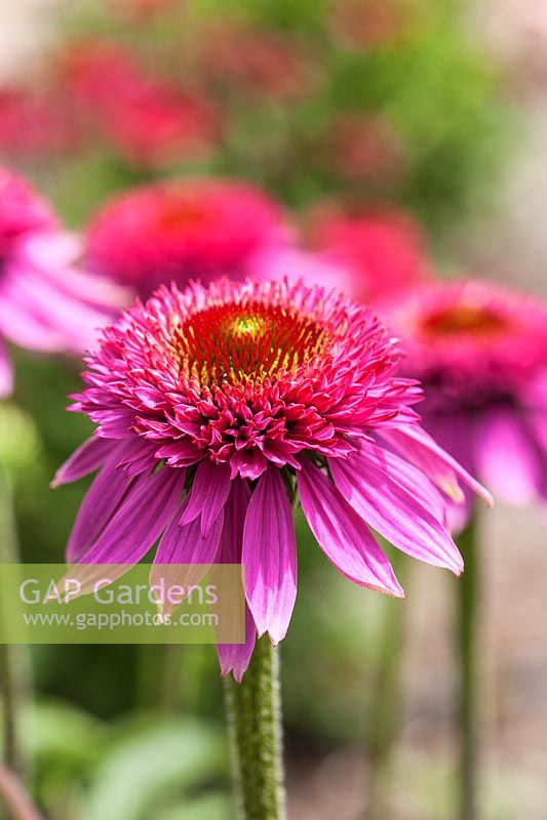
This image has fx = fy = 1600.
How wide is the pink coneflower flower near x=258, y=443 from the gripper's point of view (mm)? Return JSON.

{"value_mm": 67}

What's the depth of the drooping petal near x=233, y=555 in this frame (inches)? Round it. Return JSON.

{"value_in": 10}

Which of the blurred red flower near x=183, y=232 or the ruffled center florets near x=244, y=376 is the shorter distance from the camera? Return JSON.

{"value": "ruffled center florets"}

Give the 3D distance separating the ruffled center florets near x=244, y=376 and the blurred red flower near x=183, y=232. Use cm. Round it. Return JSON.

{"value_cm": 16}

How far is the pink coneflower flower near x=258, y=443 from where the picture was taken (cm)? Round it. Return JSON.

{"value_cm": 25}

